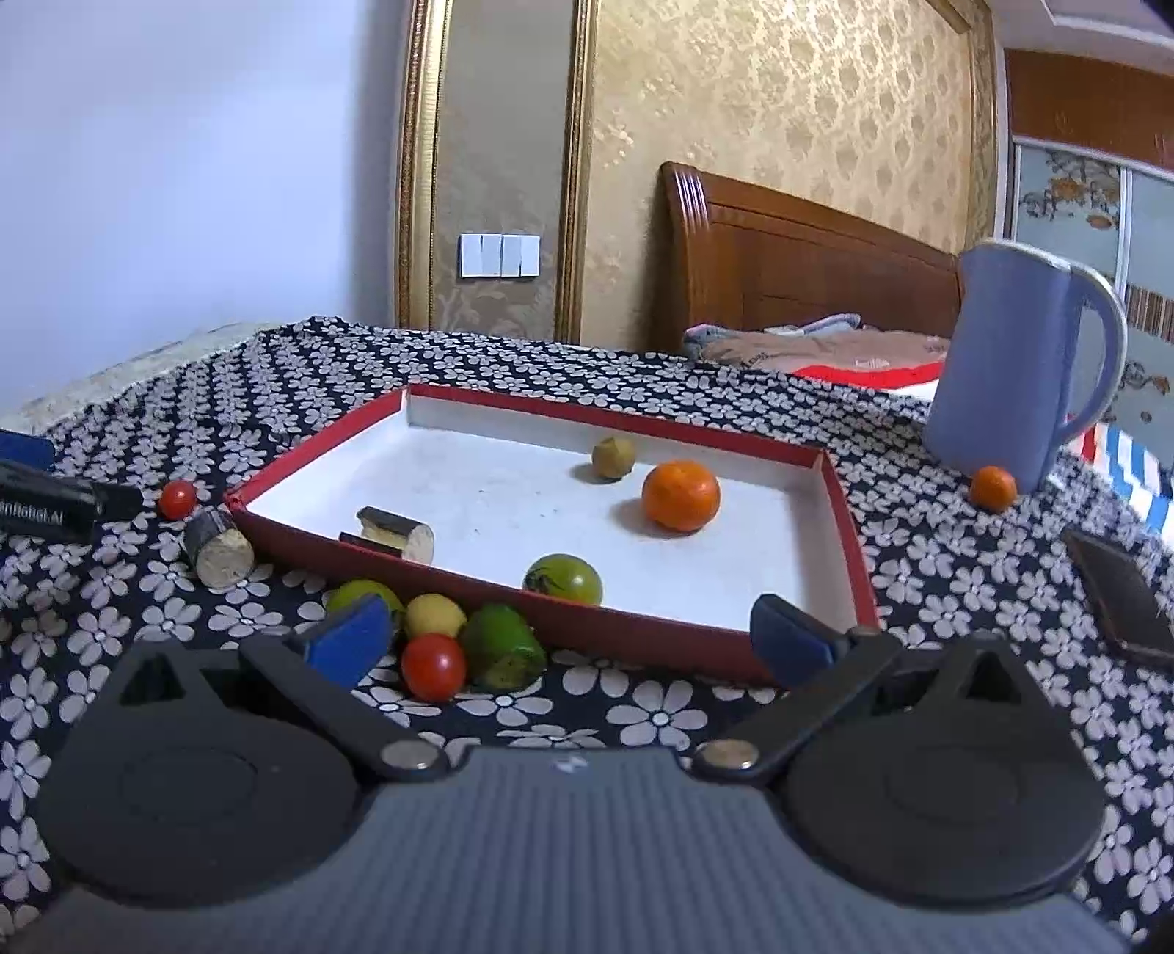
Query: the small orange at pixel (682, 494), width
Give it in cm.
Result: roughly 4.4 cm
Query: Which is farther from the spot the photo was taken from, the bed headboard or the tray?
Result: the bed headboard
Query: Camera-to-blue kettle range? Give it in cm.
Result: roughly 39.5 cm
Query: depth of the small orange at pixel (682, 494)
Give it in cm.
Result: roughly 29.7 cm
